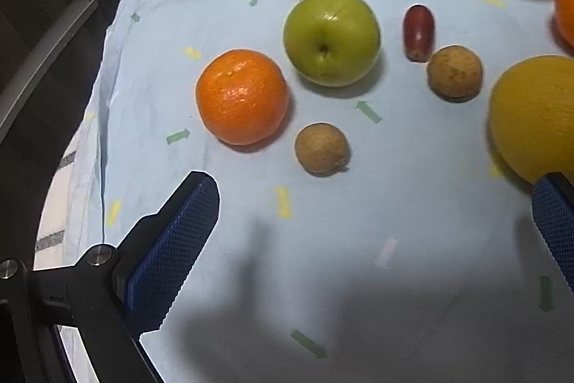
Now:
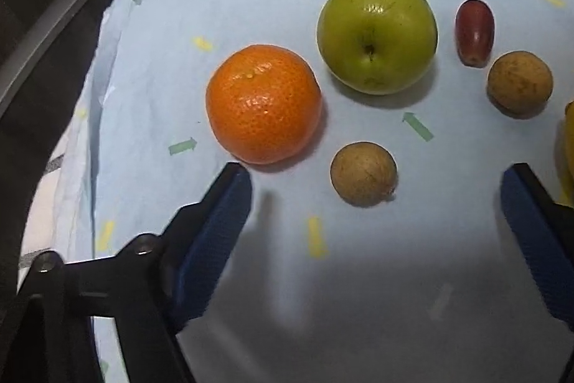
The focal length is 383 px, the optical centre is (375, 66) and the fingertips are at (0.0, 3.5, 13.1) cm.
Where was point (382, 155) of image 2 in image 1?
[334, 132]
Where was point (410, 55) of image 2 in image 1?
[356, 52]
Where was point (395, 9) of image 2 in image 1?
[341, 15]
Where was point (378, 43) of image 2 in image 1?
[329, 43]
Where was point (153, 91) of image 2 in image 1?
[152, 93]
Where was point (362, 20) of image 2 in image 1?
[315, 26]
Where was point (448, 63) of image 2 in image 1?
[396, 59]
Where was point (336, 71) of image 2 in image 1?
[300, 69]
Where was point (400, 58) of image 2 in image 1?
[348, 55]
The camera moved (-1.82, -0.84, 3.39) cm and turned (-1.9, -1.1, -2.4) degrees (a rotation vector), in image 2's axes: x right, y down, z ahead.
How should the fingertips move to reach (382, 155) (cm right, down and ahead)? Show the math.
Match in image 1: (334, 132)
Lens distortion: small
Without the rotation = (334, 132) rotated by (1.9, 1.1, 2.4) degrees = (339, 117)
Shift in x = 339 - 382 = -43 px
Pixels from centre = 339 - 375 = -36 px
Depth = (focal length × move right - pixels from centre × move ahead) / shift = (383 × (-1.82) - (-36) × 3.39) / (-43) = (-697.06 - (-122.04)) / (-43) = -575.02 / (-43) = 13.4 cm
Right of the camera = (x - centre x) × depth / focal length = (382 - 375) × 13.4 / 383 = 0.2 cm
Down from the camera = (y - centre y) × depth / focal length = (155 - 66) × 13.4 / 383 = 3.1 cm
Offset = (right, down, depth) - fingertips = (0.2, 3.1, 13.4) - (0.0, 3.5, 13.1) = (0.2, -0.4, 0.3) cm
If I closed now, would that point be between the fingertips? yes
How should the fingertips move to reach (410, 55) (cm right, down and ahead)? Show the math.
Match in image 1: (356, 52)
Lens distortion: small
Without the rotation = (356, 52) rotated by (1.9, 1.1, 2.4) degrees = (364, 39)
Shift in x = 364 - 410 = -46 px
Pixels from centre = 364 - 375 = -11 px
Depth = (focal length × move right - pixels from centre × move ahead) / shift = (383 × (-1.82) - (-11) × 3.39) / (-46) = (-697.06 - (-37.29)) / (-46) = -659.77 / (-46) = 14.3 cm
Right of the camera = (x - centre x) × depth / focal length = (410 - 375) × 14.3 / 383 = 1.3 cm
Down from the camera = (y - centre y) × depth / focal length = (55 - 66) × 14.3 / 383 = -0.4 cm
Offset = (right, down, depth) - fingertips = (1.3, -0.4, 14.3) - (0.0, 3.5, 13.1) = (1.3, -3.9, 1.2) cm
If I closed now, would that point be between the fingertips? no
